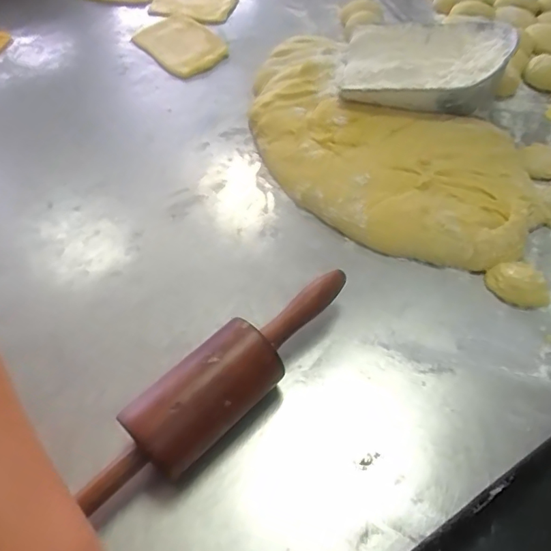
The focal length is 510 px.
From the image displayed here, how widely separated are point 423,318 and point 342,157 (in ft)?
0.650

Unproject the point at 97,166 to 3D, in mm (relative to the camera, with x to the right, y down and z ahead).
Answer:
(-219, -133, 622)

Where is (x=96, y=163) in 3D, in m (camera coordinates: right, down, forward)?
(-0.220, -0.138, 0.626)

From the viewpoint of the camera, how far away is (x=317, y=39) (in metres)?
0.689

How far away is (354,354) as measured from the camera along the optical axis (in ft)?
1.385

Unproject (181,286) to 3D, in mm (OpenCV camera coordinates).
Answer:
(-91, 11, 489)

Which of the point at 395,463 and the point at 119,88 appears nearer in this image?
the point at 395,463

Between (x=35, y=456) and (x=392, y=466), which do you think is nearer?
(x=35, y=456)

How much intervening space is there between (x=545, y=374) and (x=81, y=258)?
0.440 meters

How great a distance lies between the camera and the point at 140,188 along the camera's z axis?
0.585 meters

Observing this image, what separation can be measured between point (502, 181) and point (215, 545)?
433 millimetres

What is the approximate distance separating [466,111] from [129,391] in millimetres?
464

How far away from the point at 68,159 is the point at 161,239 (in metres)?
0.219

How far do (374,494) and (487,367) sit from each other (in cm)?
14.4

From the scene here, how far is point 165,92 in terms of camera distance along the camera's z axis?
0.680 metres

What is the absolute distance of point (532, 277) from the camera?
457mm

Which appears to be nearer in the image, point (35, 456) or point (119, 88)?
point (35, 456)

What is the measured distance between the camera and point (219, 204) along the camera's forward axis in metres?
0.550

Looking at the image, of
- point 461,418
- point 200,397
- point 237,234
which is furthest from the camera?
point 237,234

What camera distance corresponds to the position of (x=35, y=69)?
73.3 cm

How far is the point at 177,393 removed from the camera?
0.352m

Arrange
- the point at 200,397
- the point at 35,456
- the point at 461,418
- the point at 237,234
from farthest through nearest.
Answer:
the point at 237,234 → the point at 461,418 → the point at 200,397 → the point at 35,456

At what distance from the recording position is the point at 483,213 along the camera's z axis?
490 millimetres
